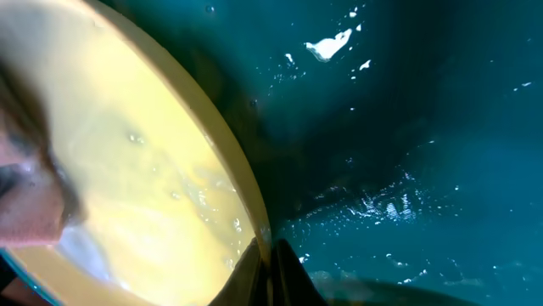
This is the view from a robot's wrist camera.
Q: What distance separates the surface at 288,31 from the camera?
A: That's 0.076 m.
Q: How far is the surface at 157,233 from where the picture was taken?
A: The camera is 0.138 m from the surface at 157,233.
Q: Which is closest to the camera between the surface at 402,195 and the surface at 312,276?
A: The surface at 402,195, it seems.
Q: If you measured straight from the surface at 403,101 to the surface at 347,139 with a ruler, what would you get?
A: approx 0.019 m
Q: Does the gap between the lens and the surface at 347,139 exceed 0.05 m?
A: yes
Q: How far is the surface at 288,31 from the surface at 402,195?
A: Looks like 0.060 m.
Q: please estimate depth for the surface at 403,101
A: Depth: 0.073 m.
Q: the depth at the surface at 415,99?
A: Maybe 0.072 m.
